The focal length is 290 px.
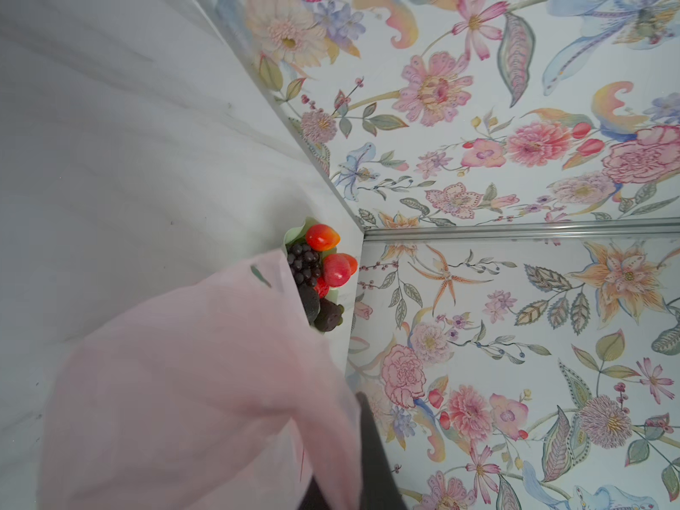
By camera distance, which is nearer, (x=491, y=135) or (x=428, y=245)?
(x=491, y=135)

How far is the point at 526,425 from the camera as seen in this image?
0.687 metres

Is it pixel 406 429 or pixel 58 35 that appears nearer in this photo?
pixel 58 35

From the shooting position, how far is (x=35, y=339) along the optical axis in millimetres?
261

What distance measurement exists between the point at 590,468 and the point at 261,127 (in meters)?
0.959

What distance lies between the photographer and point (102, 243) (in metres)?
0.304

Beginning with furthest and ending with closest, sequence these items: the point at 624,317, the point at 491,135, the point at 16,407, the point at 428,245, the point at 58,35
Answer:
1. the point at 428,245
2. the point at 624,317
3. the point at 491,135
4. the point at 58,35
5. the point at 16,407

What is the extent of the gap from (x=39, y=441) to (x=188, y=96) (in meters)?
0.380

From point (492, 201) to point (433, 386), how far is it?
0.508 meters

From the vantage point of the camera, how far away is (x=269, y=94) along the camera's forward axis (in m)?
0.560

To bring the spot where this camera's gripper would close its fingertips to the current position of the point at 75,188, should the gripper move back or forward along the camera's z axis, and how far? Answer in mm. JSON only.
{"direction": "forward", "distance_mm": 189}

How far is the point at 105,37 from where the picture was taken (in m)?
0.305

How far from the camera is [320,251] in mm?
564

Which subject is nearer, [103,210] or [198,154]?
[103,210]

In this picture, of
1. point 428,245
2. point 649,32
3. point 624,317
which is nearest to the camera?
point 649,32

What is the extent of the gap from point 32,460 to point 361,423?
0.347 meters

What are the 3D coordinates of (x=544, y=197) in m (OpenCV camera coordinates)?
(0.532, -0.139, 0.716)

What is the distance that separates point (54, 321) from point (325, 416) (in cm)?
30.3

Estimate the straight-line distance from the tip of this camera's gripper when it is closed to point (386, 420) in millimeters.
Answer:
833

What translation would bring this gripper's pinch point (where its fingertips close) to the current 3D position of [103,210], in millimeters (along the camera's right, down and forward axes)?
(-247, -92, 210)

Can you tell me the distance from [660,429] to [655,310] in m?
0.244

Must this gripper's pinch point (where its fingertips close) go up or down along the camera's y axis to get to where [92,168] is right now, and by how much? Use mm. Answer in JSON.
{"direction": "up", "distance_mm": 131}

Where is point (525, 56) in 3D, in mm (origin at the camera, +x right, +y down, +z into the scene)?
(298, -297, 437)

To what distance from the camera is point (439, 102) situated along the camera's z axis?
543 mm

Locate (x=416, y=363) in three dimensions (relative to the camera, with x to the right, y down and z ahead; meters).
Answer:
(0.227, 0.296, 0.840)

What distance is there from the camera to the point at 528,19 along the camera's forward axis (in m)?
0.394

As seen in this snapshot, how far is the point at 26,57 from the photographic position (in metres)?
0.254
